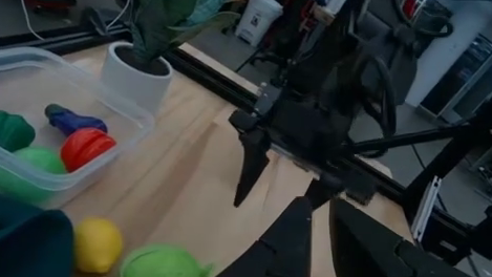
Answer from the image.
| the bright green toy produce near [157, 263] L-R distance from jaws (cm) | left by 12.6 |
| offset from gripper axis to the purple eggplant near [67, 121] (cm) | left by 27.3, then down by 4.0 |
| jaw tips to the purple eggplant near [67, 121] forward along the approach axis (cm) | 29.0 |
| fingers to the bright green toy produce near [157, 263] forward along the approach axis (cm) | 14.9 |
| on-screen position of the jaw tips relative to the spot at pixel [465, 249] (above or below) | above |
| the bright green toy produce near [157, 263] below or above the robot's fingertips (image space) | below |
